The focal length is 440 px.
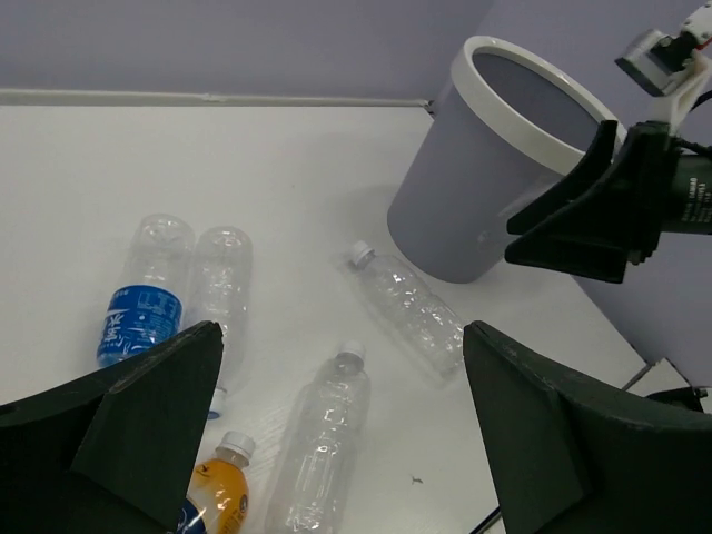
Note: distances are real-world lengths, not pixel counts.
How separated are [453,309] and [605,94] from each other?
0.493 m

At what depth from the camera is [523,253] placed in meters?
0.325

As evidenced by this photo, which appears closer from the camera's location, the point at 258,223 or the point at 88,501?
the point at 88,501

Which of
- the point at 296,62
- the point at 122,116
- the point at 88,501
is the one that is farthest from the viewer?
the point at 296,62

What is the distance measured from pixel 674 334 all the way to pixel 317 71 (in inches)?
31.55

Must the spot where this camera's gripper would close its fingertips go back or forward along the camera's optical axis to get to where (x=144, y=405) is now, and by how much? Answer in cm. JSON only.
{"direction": "back", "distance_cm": 5.5}

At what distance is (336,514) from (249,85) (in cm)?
67.8

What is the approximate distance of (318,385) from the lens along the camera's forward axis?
486mm

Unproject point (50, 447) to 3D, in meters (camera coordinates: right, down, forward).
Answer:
(-0.047, 0.027, 0.066)

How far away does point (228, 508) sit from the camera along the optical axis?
33.1cm

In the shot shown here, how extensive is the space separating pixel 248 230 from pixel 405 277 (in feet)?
0.754

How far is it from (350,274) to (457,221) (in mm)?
161

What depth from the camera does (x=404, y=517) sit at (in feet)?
1.441

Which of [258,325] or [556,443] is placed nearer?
[556,443]

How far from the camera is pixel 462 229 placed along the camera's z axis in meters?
0.592

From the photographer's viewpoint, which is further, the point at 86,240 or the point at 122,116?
the point at 122,116

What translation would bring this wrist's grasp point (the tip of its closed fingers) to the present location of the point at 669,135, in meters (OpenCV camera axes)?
(0.207, -0.106, 0.130)

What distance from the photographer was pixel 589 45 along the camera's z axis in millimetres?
769

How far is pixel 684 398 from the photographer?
0.503m

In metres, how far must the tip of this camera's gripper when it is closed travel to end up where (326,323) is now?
0.393

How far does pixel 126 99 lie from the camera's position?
639 mm

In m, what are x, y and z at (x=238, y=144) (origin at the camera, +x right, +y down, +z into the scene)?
(-0.185, -0.198, 0.666)

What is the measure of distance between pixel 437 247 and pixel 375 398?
24.2cm

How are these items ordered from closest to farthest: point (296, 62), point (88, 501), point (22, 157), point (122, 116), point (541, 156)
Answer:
point (88, 501), point (541, 156), point (22, 157), point (122, 116), point (296, 62)

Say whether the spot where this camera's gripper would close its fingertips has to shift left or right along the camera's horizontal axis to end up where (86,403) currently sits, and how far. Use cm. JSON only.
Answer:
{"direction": "left", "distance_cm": 4.2}

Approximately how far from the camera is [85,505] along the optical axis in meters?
0.075

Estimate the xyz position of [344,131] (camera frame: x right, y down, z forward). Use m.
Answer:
(-0.028, -0.261, 0.803)
